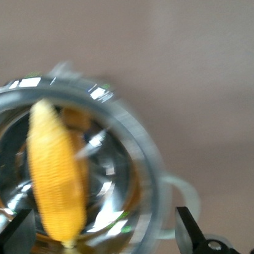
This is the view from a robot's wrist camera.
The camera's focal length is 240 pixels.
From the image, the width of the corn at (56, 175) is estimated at 4.7 centimeters.
